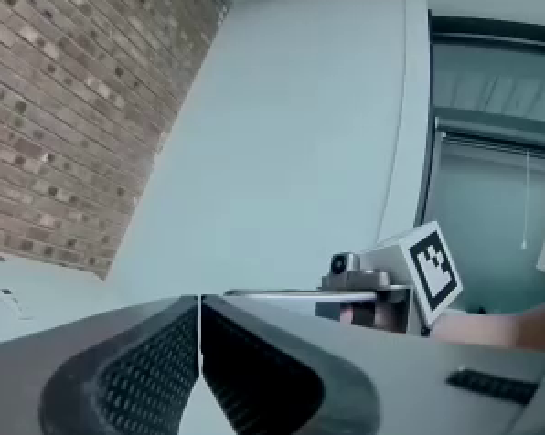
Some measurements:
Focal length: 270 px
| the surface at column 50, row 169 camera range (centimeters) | 81.3 |
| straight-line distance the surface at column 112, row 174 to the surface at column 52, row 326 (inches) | 29.3 |
